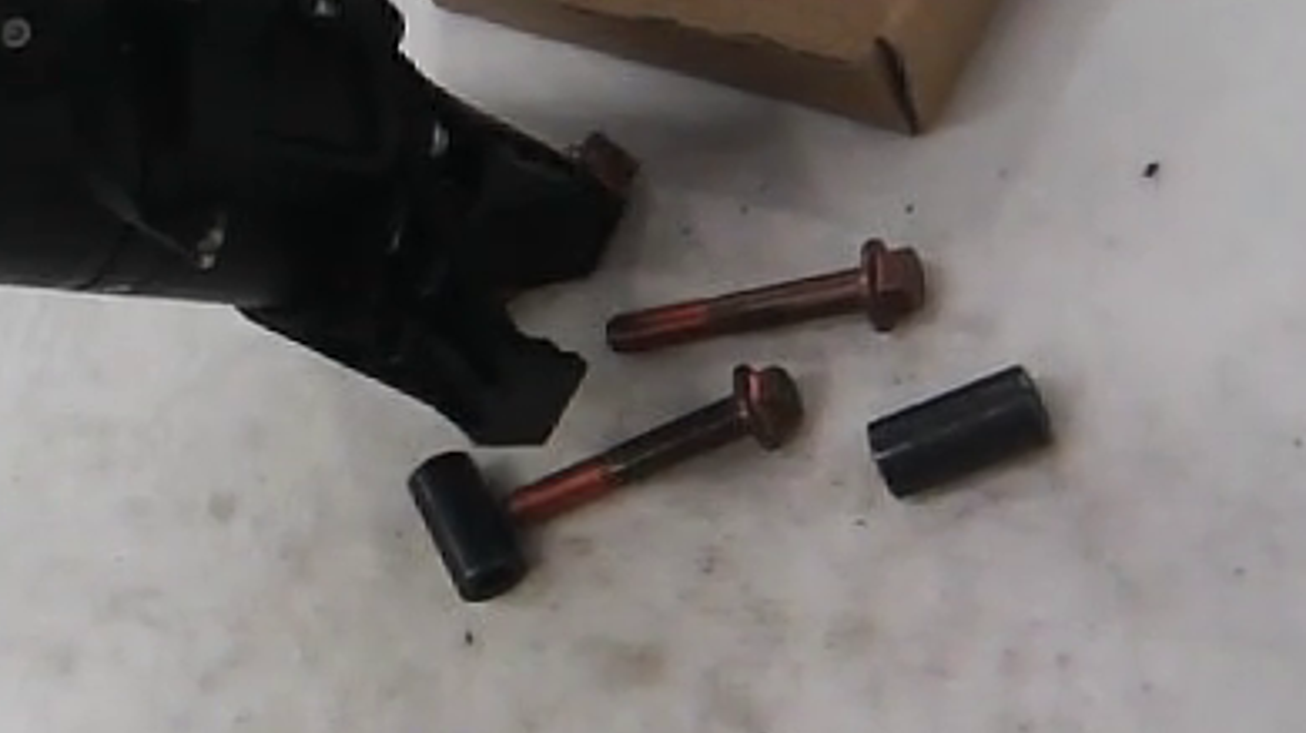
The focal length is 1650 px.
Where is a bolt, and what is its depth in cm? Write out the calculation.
Position in the image: (879, 292)
Endpoints: (665, 306), (925, 281)
Size in the image = √((925 − 665)² + (306 − 281)²) = 261 px
Physical size ≈ 6.0 cm
Distance = focal length × physical size ÷ size in the image = 1650 × 6.0 ÷ 261 = 37.9 cm
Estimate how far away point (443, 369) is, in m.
0.328
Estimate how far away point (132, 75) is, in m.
0.292
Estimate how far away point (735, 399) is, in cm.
36.5
